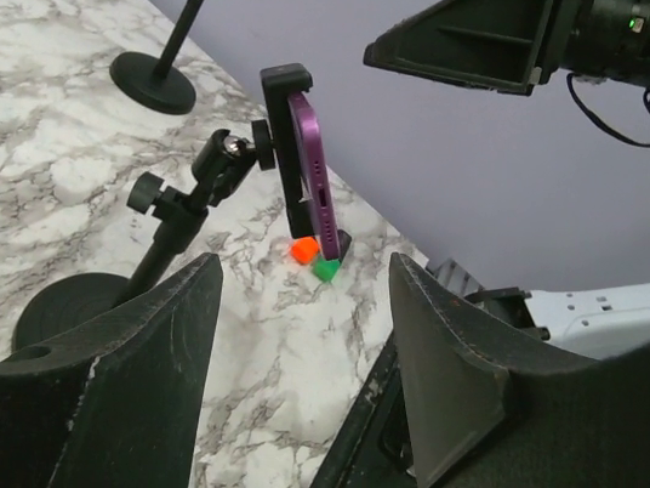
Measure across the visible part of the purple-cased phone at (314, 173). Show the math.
Physical size ≈ 7.5 cm
Endpoints: (300, 94), (330, 258)
Size in pixels = √((330 - 300)² + (258 - 94)²) = 167 px
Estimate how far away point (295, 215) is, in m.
0.255
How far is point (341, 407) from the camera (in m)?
0.435
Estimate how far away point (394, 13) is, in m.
0.696
